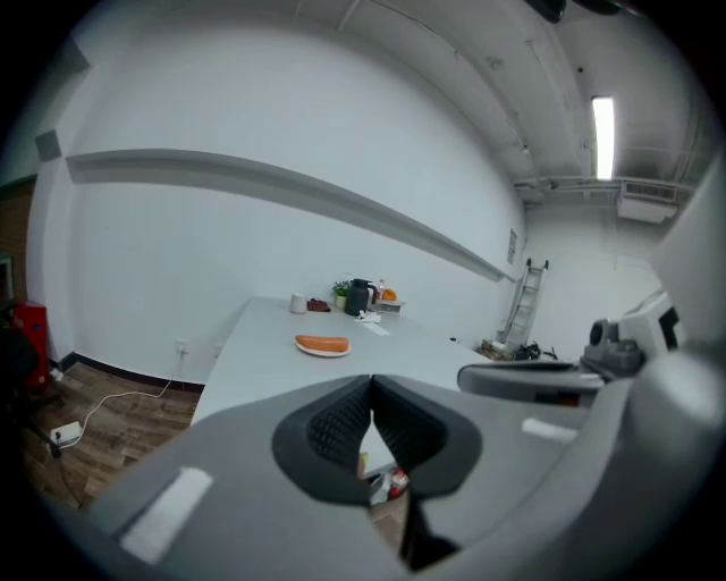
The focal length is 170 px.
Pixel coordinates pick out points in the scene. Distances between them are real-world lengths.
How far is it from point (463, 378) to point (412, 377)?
1.254ft

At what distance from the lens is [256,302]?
0.82m

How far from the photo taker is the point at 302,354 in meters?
0.47

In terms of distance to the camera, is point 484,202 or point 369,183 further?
point 484,202

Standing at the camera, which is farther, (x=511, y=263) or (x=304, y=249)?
(x=511, y=263)

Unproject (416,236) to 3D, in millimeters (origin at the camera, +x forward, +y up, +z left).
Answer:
(1385, 465, -443)

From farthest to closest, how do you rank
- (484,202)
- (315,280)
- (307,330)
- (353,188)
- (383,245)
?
1. (484,202)
2. (383,245)
3. (315,280)
4. (353,188)
5. (307,330)

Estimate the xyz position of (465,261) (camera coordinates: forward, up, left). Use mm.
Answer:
(1794, 342, -1164)

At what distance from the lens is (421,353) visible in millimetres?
630

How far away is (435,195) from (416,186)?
20.6 centimetres

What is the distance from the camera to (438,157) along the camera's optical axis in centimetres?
116.9

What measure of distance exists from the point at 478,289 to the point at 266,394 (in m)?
2.47

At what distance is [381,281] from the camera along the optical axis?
1.05 metres

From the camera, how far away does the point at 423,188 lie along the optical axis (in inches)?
45.54

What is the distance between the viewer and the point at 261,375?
0.33 meters

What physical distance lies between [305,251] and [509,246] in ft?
9.35

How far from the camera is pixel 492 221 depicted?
1.75 metres

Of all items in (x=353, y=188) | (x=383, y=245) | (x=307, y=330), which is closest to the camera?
(x=307, y=330)

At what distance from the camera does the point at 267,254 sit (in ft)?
2.95

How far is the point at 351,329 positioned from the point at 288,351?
335 mm

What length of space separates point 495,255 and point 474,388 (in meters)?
2.46

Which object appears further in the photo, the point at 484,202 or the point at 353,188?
the point at 484,202

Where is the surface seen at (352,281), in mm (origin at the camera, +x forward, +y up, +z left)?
(1067, 57, 78)
